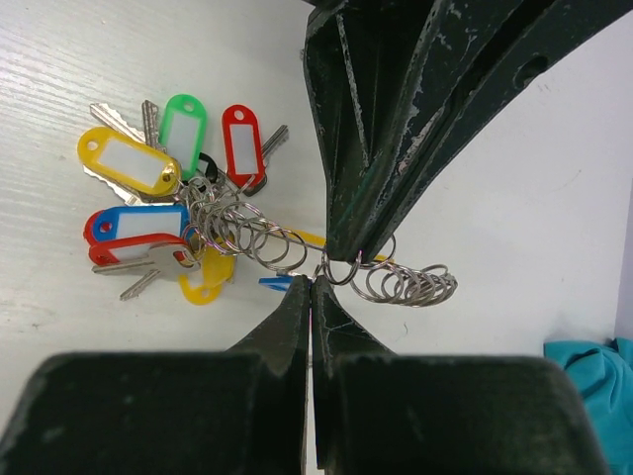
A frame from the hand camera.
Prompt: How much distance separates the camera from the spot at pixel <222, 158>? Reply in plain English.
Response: The spot at pixel <222, 158> is at a depth of 224mm.

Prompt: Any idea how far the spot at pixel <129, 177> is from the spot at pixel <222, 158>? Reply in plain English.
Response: The spot at pixel <222, 158> lies at a distance from the spot at pixel <129, 177> of about 53mm.

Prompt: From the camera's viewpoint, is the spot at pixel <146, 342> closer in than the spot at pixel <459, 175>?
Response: yes

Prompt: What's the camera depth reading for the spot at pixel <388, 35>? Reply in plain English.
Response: From the lens, the spot at pixel <388, 35> is about 115mm away.

